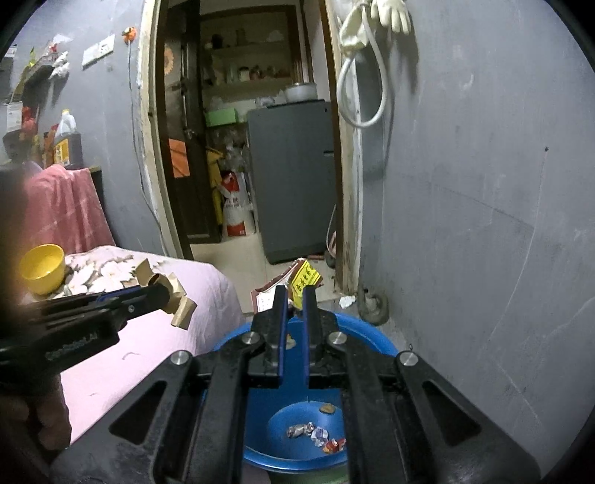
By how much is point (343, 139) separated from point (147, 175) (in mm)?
713

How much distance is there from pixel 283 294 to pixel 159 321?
245 millimetres

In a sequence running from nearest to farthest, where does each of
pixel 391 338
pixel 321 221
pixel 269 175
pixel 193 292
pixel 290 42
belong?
pixel 193 292 → pixel 391 338 → pixel 269 175 → pixel 321 221 → pixel 290 42

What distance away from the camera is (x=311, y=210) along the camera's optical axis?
120.2 cm

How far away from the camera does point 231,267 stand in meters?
1.33

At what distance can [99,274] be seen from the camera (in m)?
0.32

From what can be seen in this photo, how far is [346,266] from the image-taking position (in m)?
0.96

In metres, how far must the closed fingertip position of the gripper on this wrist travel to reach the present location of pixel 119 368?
0.24

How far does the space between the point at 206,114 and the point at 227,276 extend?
1.27 meters

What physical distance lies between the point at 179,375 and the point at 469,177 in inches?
22.27

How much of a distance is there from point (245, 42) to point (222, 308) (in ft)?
7.06

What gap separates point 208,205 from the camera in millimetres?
1551

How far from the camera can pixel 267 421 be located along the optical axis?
0.38 metres

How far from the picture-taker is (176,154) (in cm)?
135.4

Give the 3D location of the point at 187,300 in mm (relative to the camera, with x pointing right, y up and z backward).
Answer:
(-83, -50, -160)

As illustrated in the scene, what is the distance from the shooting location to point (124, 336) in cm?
22.2

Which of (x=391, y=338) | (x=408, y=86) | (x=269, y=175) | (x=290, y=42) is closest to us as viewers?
(x=408, y=86)

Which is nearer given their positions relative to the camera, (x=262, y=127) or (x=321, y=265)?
(x=262, y=127)

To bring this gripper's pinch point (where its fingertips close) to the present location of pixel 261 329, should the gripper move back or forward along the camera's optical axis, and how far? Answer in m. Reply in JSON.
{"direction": "back", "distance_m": 0.041}

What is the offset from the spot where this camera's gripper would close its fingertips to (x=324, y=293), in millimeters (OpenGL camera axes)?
(145, -227, -913)

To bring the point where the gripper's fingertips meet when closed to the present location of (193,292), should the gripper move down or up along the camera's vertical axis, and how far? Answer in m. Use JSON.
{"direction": "down", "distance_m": 0.053}

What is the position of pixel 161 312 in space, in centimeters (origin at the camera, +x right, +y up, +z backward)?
(-18.7, -10.7, -27.4)

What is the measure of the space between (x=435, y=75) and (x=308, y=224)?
0.96 m

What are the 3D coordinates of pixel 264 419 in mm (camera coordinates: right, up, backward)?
(-62, -394, -376)

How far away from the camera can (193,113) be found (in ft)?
4.25

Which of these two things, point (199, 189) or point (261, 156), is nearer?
point (261, 156)
